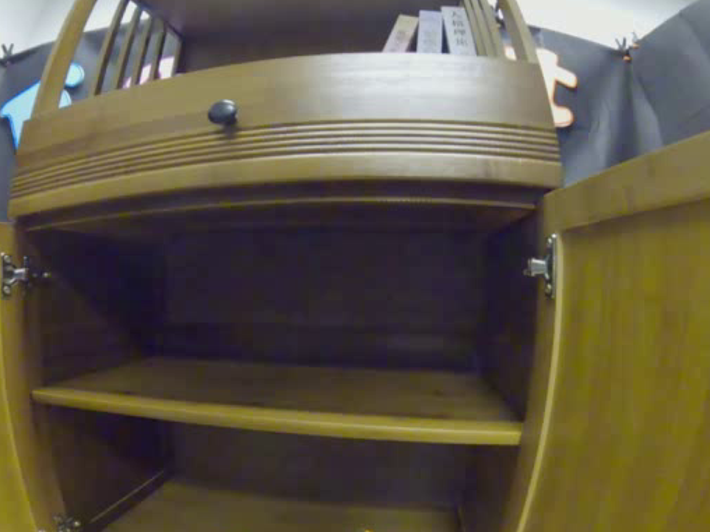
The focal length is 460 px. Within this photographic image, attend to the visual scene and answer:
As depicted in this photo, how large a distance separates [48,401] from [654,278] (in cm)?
55.5

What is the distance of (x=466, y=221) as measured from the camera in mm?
474

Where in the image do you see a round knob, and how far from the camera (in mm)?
[222, 112], 364 mm

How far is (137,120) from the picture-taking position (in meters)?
0.394

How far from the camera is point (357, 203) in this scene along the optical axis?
1.234 ft

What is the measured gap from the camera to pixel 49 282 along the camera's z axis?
17.49 inches

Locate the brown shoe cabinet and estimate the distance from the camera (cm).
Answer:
(299, 133), 36.9 cm

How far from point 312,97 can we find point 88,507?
656 mm

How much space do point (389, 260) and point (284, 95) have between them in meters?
0.346

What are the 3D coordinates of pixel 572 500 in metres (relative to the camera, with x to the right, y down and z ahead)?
(0.159, 0.171, 0.245)

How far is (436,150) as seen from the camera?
1.167ft

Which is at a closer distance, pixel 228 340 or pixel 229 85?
pixel 229 85

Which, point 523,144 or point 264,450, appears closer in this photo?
point 523,144

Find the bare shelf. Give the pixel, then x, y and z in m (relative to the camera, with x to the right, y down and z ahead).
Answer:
(284,398), at (-0.071, 0.151, 0.428)

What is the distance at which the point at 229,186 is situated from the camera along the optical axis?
0.368 metres

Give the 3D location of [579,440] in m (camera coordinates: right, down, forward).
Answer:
(0.160, 0.125, 0.259)

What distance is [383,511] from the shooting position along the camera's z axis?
659 mm

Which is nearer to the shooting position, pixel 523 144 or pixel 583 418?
pixel 583 418

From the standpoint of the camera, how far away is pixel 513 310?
1.458ft

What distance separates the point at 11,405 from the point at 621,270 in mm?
579
